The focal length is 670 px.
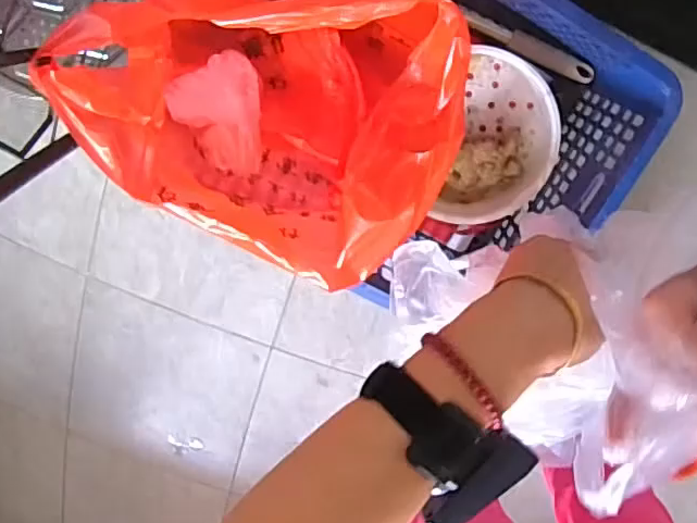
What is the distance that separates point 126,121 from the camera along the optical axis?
1.435ft

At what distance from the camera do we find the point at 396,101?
0.502m

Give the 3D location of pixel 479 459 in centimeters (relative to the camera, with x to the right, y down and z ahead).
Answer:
(6.4, 10.5, 33.7)

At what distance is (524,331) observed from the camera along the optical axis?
33.6 cm

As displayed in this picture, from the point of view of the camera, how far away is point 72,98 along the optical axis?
1.314ft

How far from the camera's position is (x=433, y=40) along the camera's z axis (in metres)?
0.466

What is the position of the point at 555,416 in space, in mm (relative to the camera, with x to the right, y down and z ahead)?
(119, 94, 379)

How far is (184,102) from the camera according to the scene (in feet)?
2.027

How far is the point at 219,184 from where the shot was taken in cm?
65.9

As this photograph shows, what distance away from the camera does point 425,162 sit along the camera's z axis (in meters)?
0.488

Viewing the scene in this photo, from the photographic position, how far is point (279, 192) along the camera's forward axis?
679 mm

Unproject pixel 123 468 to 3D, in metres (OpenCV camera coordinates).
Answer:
(-0.401, 0.348, 1.068)
